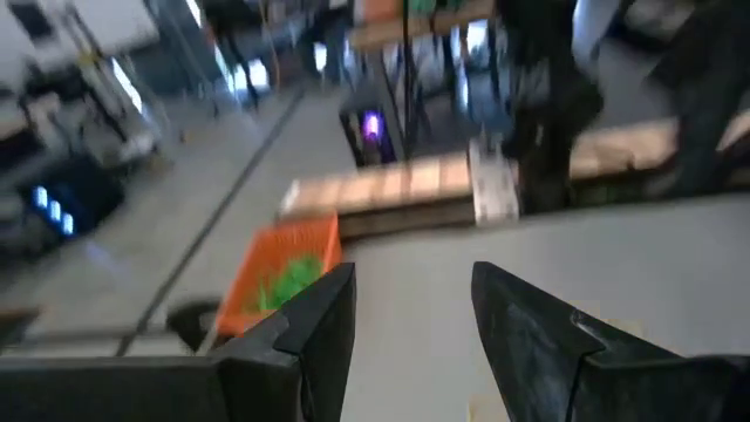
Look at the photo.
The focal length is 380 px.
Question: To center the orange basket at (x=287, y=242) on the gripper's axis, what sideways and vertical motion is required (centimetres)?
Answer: Shift 13 cm left and 15 cm down.

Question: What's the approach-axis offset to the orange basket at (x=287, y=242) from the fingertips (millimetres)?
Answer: 358 mm in the pointing direction.

